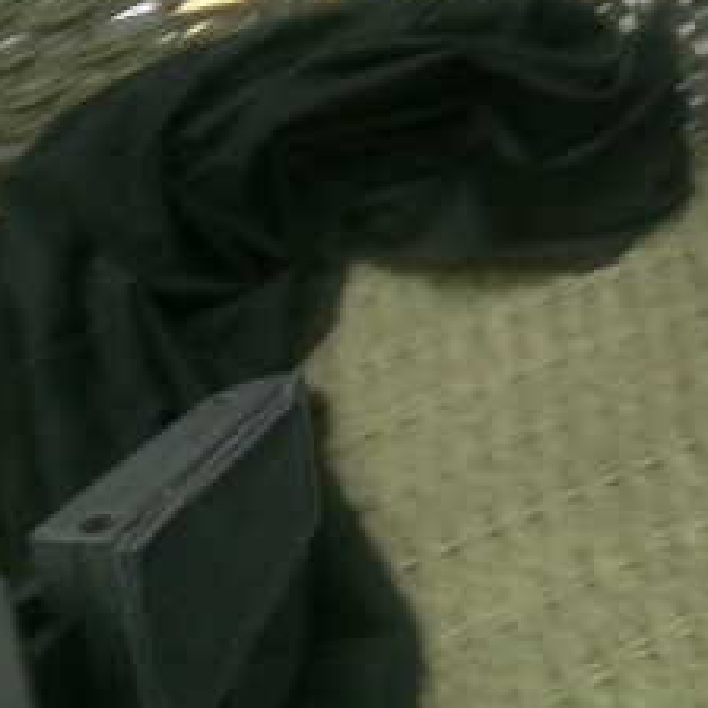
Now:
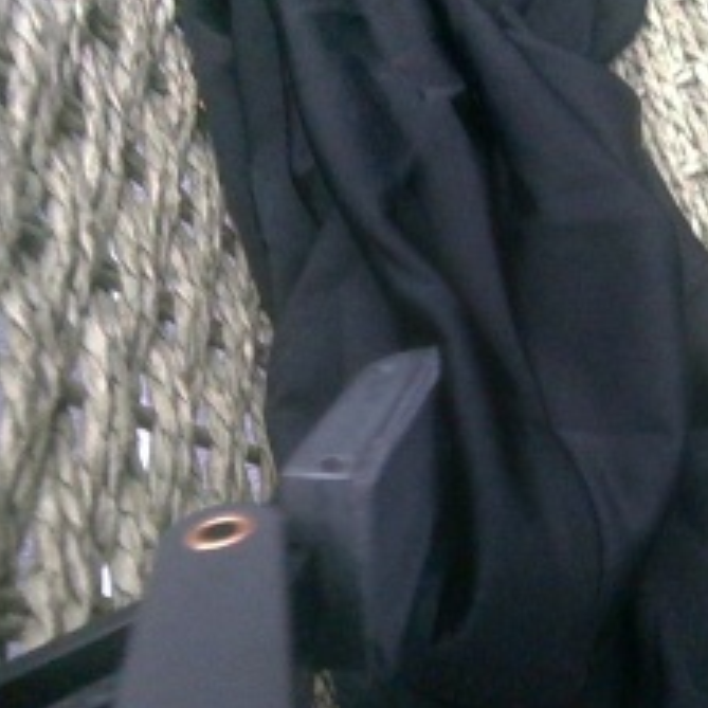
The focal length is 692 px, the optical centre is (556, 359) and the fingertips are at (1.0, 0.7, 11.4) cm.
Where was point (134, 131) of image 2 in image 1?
out of view
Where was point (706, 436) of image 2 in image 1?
[353, 643]
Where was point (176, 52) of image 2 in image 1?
out of view
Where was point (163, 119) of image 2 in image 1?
out of view
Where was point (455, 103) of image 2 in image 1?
[162, 417]
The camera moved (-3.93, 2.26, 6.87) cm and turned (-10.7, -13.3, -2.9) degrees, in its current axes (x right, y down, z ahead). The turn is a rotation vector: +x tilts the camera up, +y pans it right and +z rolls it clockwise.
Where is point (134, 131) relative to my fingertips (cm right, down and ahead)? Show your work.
Same point in image 1: out of view, so can't triangulate
Estimated depth ≈ 11.9 cm
Right of the camera = (x - centre x) · depth / focal length = (134 - 556) · 11.9 / 692 = -7.3 cm
Down from the camera = (y - centre y) · depth / focal length = (131 - 359) · 11.9 / 692 = -3.9 cm
Offset = (right, down, depth) - fingertips = (-7.3, -3.9, 11.9) - (1.0, 0.7, 11.4) = (-8.3, -4.6, 0.5) cm
Is that point where the fingertips would close? no
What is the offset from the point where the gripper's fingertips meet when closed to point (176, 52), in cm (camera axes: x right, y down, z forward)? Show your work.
Same point in image 1: out of view, so can't triangulate
Estimated depth ≈ 13.2 cm
Right of the camera = (x - centre x) · depth / focal length = (176 - 556) · 13.2 / 692 = -7.2 cm
Down from the camera = (y - centre y) · depth / focal length = (52 - 359) · 13.2 / 692 = -5.9 cm
Offset = (right, down, depth) - fingertips = (-7.2, -5.9, 13.2) - (1.0, 0.7, 11.4) = (-8.2, -6.6, 1.8) cm
Is that point where the fingertips would close? no
